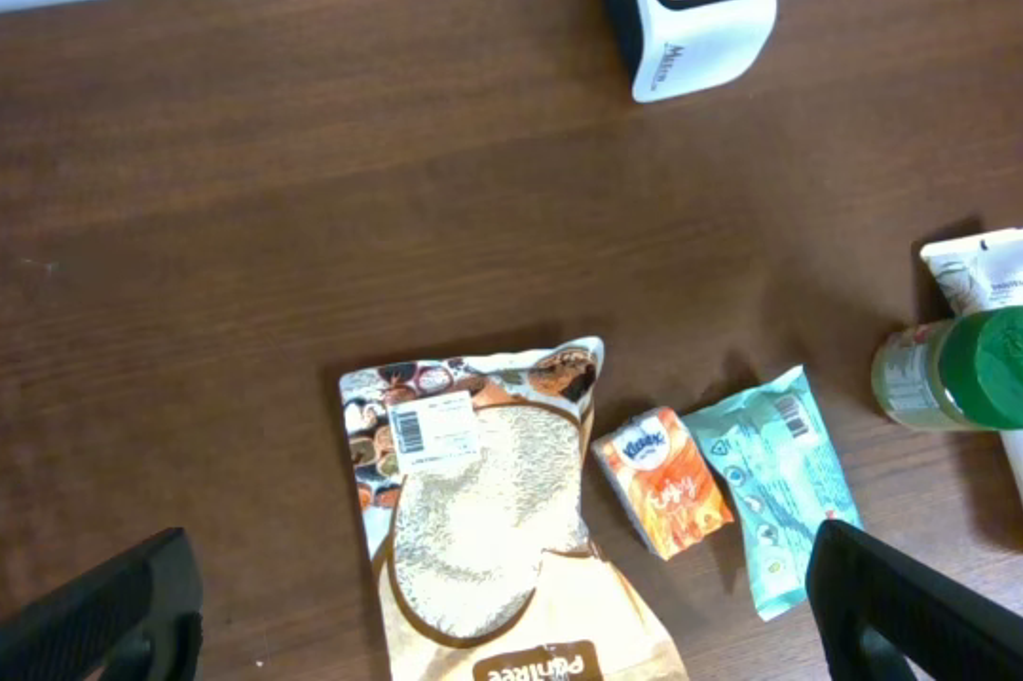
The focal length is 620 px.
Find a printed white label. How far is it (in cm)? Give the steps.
Location: (433, 423)
Edges: (393, 440), (477, 423)
Apparent size = sqrt((477 - 393)^2 + (440 - 423)^2) = 86 px
True size ≈ 5.0 cm
Depth = focal length * true size / apparent size = 620 * 5.0 / 86 = 36.0 cm
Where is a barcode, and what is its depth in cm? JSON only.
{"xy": [786, 404], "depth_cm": 36.1}
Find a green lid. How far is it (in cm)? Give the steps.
Location: (1010, 365)
Edges: (1013, 308), (1013, 427)
Apparent size = 427 - 308 = 119 px
True size ≈ 6.4 cm
Depth = focal length * true size / apparent size = 620 * 6.4 / 119 = 33.3 cm
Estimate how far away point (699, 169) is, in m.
0.416
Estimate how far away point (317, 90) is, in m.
0.398
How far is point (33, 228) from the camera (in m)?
0.366
